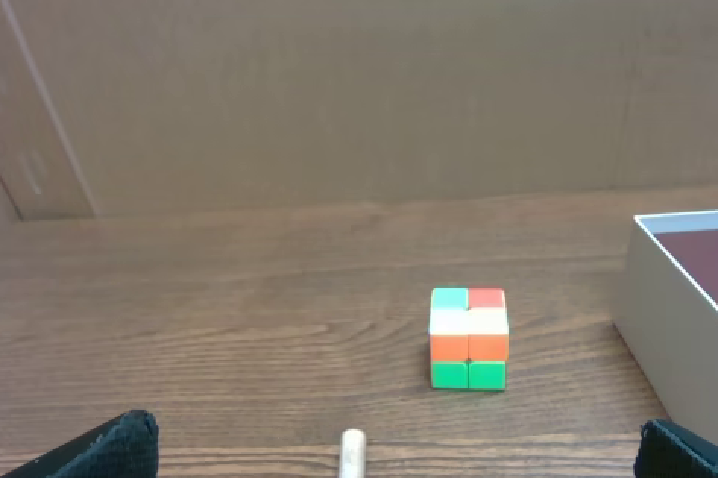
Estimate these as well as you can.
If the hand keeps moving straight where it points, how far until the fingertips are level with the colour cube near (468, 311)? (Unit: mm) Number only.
203

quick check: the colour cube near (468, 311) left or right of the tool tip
right

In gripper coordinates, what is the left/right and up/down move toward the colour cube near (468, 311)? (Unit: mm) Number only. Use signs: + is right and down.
[43, 97]

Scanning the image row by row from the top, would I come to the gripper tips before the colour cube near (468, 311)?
no

